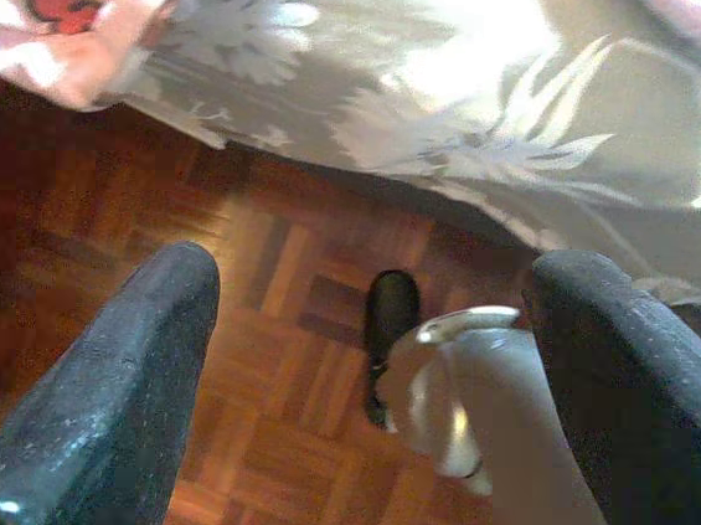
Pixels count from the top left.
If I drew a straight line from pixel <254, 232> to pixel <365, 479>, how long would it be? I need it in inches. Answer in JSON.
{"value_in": 13.7}
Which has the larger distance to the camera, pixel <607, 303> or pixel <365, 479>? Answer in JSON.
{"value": "pixel <365, 479>"}
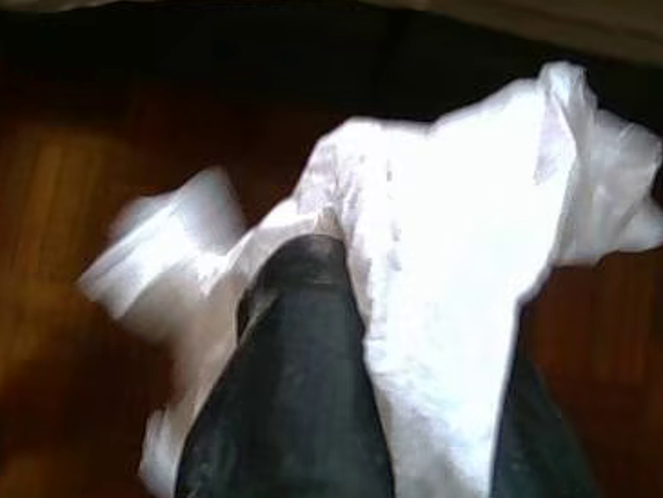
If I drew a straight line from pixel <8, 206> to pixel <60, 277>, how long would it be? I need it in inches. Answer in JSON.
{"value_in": 3.2}
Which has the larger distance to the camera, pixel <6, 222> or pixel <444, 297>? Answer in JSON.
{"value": "pixel <6, 222>"}
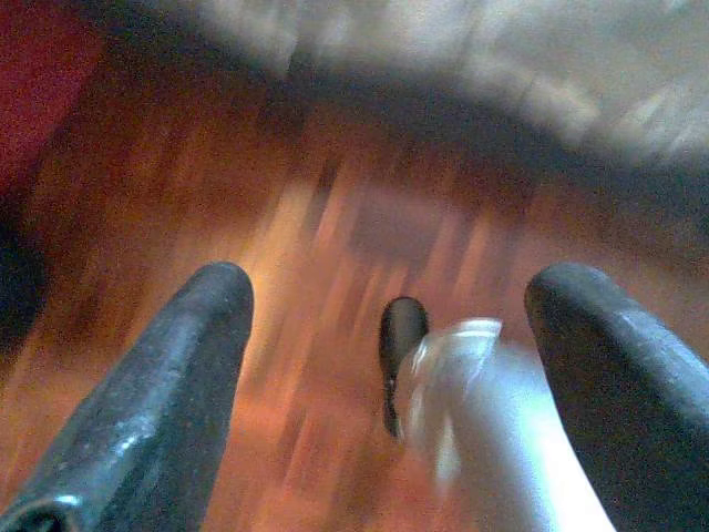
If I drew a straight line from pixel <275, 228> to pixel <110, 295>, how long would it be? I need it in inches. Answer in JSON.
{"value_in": 9.9}
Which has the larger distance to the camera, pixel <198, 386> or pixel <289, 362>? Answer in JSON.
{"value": "pixel <289, 362>"}
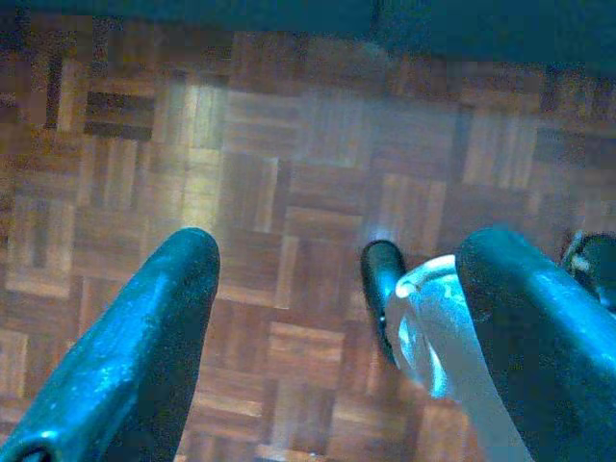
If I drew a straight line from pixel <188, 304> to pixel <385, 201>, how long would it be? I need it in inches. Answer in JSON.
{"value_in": 23.2}
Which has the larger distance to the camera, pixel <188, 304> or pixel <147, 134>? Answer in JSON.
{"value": "pixel <147, 134>"}
